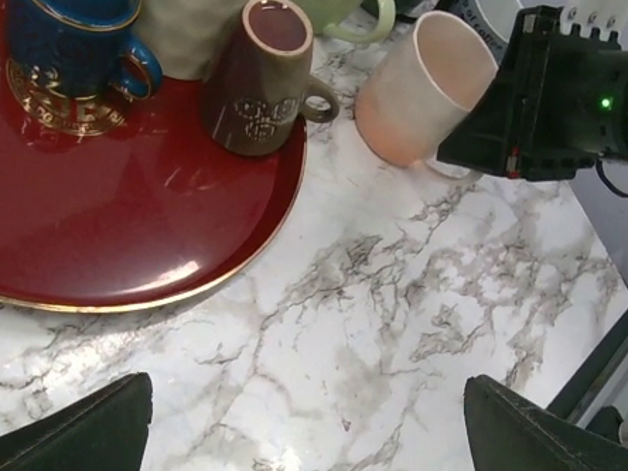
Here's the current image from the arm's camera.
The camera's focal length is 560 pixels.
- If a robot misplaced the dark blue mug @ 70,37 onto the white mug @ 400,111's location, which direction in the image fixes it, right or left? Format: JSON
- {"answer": "left"}
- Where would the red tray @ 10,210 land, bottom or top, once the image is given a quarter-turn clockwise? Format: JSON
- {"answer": "top"}
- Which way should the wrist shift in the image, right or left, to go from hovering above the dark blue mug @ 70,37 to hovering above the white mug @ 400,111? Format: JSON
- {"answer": "right"}
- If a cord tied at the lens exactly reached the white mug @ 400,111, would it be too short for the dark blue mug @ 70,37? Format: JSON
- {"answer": "no"}
